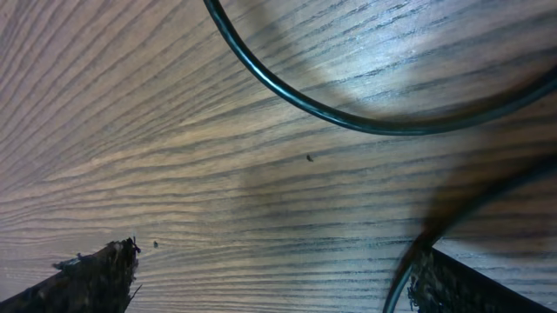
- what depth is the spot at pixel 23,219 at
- 285 mm or so.
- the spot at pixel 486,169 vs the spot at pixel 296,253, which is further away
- The spot at pixel 296,253, by depth.
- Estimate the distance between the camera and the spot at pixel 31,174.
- The depth is 249 mm.
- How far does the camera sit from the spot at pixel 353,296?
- 129 mm.
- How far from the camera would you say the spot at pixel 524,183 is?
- 89 mm from the camera.
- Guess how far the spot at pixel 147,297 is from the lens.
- About 213 mm.
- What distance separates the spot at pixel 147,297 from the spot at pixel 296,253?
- It's about 145 mm.
